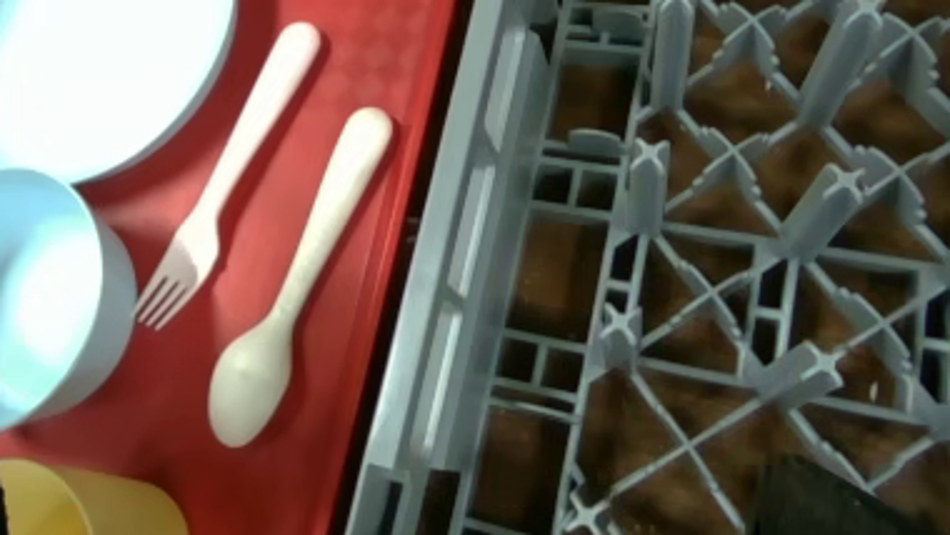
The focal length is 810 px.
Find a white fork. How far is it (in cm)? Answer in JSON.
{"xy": [188, 266], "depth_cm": 36.8}
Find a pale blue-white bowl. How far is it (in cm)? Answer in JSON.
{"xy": [11, 246], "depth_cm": 39.4}
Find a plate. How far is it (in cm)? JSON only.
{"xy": [88, 11], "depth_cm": 44.1}
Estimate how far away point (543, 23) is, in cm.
33.7
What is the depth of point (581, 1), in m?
0.349
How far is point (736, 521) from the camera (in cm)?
27.1
